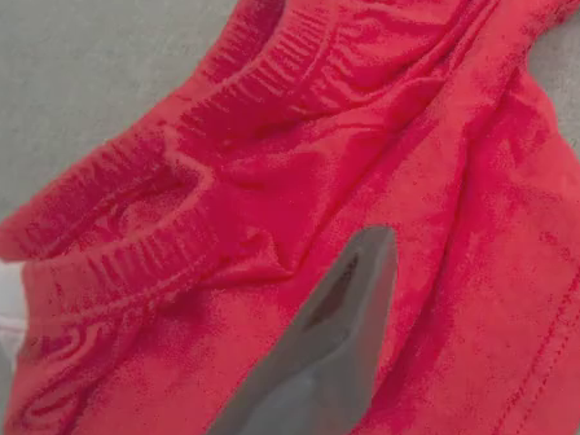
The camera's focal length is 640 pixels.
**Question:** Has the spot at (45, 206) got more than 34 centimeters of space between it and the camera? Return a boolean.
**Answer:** false

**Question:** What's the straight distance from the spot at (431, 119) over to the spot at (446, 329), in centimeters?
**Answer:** Around 6.1 centimeters, point to point.

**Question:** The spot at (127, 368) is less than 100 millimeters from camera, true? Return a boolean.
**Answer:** false

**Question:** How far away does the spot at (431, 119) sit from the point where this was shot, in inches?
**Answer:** I'd estimate 7.3 inches.

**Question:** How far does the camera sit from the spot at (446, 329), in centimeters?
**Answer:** 17.0 centimeters from the camera.

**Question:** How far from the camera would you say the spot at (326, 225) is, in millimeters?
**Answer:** Approximately 196 millimeters.

